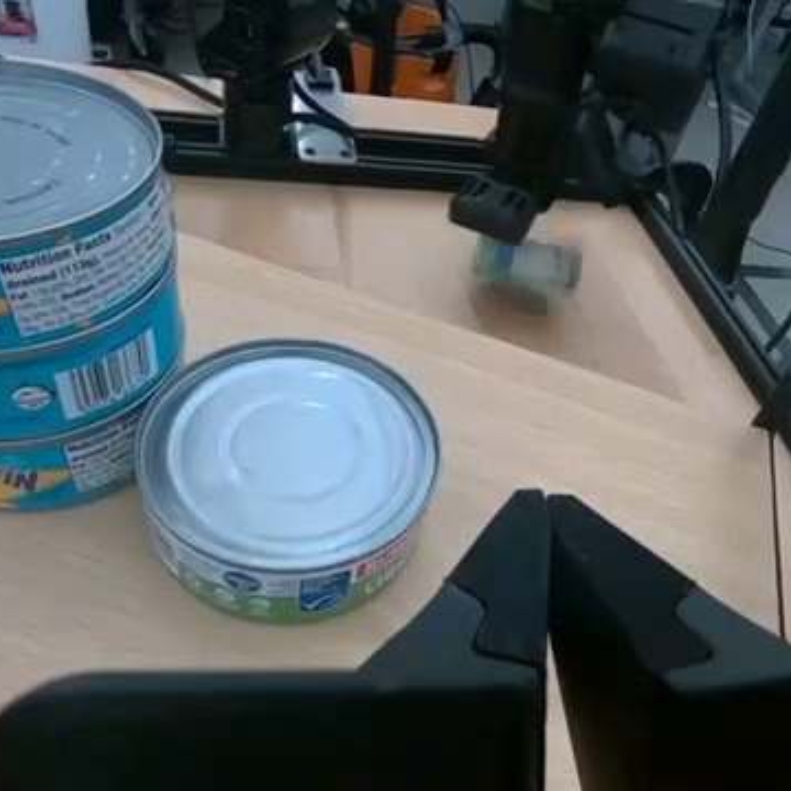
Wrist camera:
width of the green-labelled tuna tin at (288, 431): 79 mm
